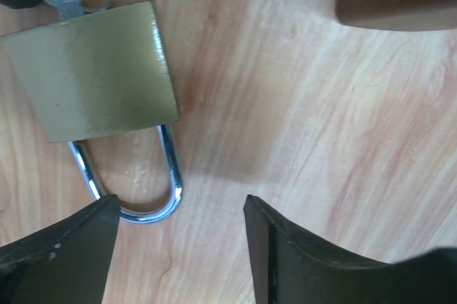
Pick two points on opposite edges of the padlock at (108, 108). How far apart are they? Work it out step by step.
Physical size ~ 6.3 cm
Opposite edges: (43, 125), (173, 93)
Apparent size = sqrt((173 - 43)**2 + (125 - 93)**2) = 134 px
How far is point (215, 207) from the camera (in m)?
0.174
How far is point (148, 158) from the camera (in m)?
0.163
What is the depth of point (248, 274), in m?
0.196
